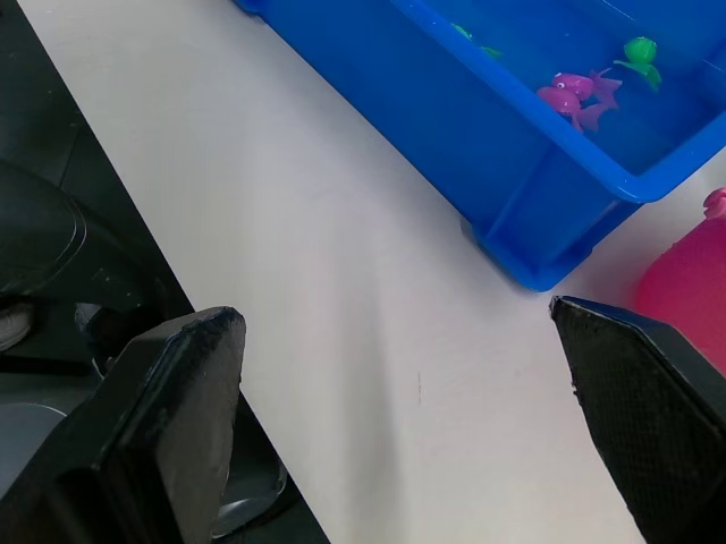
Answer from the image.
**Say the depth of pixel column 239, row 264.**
9.1 in

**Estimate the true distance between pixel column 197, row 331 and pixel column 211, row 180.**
7.7 in

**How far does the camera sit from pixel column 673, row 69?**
11.4 in

